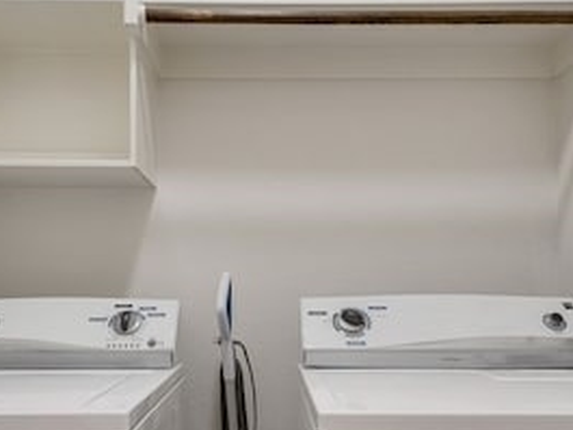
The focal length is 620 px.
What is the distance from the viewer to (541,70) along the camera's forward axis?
1960 mm

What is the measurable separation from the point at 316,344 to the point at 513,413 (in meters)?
0.74

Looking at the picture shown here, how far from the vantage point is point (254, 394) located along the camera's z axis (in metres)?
1.80

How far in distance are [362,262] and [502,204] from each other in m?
0.46

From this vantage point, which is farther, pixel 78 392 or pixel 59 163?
pixel 59 163

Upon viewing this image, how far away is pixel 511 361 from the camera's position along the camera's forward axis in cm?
154

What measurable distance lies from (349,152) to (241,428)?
0.88m

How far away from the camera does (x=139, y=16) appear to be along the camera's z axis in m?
1.57

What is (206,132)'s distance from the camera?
6.27 feet

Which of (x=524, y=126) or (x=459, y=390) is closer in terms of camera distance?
(x=459, y=390)

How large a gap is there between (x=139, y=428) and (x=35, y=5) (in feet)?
3.86

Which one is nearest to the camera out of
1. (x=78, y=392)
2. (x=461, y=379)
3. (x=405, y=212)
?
(x=78, y=392)

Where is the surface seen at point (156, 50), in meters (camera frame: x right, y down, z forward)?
(-0.37, -0.46, 1.82)

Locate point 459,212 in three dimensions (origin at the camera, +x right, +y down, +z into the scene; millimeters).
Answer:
(520, 3, 1914)

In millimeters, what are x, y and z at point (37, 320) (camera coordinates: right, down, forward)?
(-644, 277, 1559)

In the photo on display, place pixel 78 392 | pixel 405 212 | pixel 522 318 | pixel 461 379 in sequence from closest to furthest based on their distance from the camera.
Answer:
pixel 78 392 → pixel 461 379 → pixel 522 318 → pixel 405 212

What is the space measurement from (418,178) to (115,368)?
41.1 inches

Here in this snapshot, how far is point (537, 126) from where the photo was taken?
6.40 ft

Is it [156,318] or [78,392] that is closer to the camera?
[78,392]

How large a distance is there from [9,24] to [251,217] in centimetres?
85

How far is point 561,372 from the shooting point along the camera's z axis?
1.45 metres

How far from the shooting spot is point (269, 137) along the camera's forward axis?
75.7 inches

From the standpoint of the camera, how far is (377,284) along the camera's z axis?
1.87 metres
